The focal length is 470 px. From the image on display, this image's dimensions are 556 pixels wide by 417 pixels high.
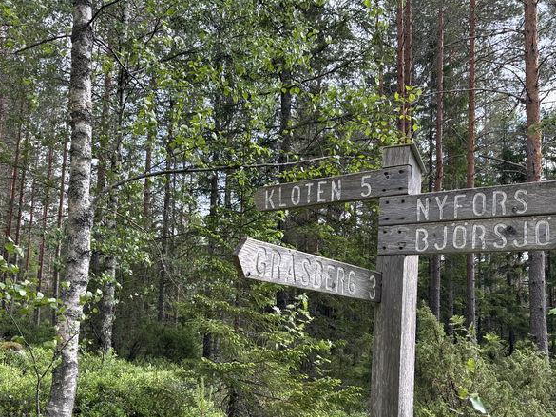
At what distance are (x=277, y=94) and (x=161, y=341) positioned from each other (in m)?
7.69

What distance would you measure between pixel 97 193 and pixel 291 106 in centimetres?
702

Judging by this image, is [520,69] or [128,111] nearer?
[128,111]

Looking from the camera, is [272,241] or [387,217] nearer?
[387,217]

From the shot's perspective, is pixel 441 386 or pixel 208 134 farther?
pixel 208 134

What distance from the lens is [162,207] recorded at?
18840 millimetres

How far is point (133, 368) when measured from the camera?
9.04 metres

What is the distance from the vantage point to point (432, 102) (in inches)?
701

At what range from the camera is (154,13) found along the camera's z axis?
7.74 meters

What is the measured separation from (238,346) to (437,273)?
989 centimetres

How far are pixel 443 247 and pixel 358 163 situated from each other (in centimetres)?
452

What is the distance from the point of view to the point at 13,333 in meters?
14.2

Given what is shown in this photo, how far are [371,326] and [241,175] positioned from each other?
7326 millimetres

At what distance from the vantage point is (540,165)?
8.93 metres

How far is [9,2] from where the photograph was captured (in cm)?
677

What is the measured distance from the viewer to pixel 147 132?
7334 mm

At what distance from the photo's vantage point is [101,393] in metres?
6.10

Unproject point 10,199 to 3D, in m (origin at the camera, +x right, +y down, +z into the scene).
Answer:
(-11.15, -0.34, 20.40)

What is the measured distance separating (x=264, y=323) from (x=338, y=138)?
356 cm

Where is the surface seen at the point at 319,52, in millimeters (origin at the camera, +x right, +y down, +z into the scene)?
(1039, -3761, 11552)

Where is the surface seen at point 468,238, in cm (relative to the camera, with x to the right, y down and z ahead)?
(109, 17, 258)

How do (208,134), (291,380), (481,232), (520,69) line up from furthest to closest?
(520,69)
(208,134)
(291,380)
(481,232)

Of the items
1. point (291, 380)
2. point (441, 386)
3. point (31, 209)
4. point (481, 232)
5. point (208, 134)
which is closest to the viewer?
point (481, 232)
